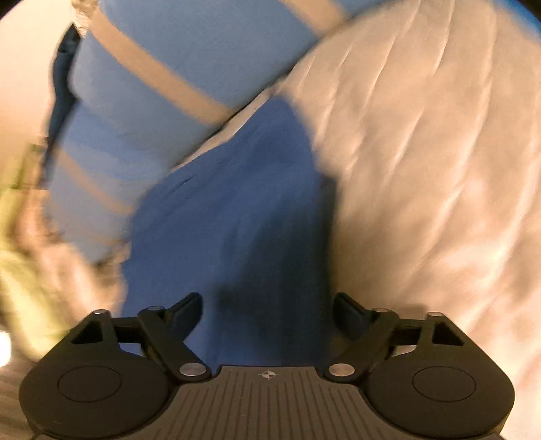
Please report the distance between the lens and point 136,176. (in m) The depth is 0.438 m.
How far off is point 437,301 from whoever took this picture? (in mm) I'd say 98 mm.
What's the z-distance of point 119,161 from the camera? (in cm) About 41.3 cm.
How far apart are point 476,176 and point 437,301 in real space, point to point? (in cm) I get 6.6 cm.
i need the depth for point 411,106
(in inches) The depth is 4.9 in.
